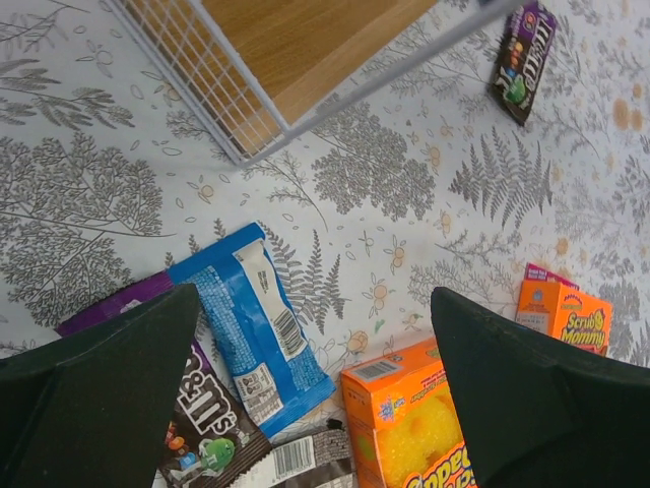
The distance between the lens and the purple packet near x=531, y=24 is 39.0 centimeters.
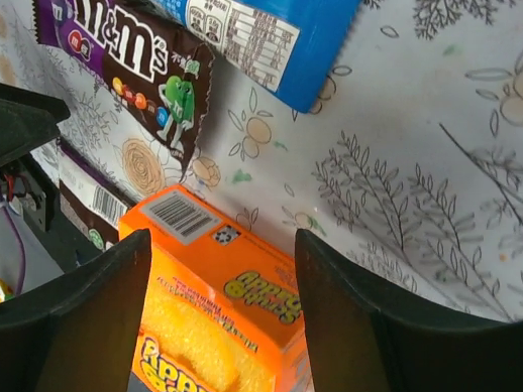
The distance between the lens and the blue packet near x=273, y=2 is 12.9 centimeters.
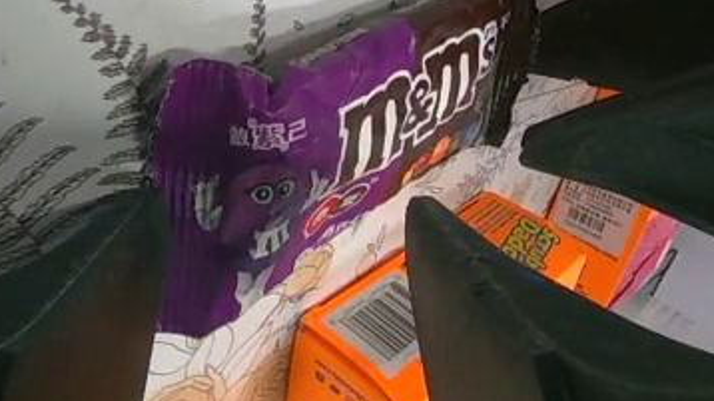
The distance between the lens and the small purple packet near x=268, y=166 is 14.1 centimeters.
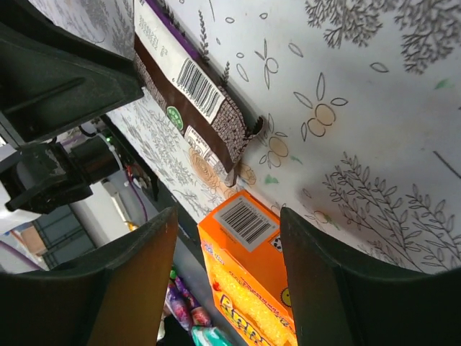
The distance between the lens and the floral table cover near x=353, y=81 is 9.7 centimeters.
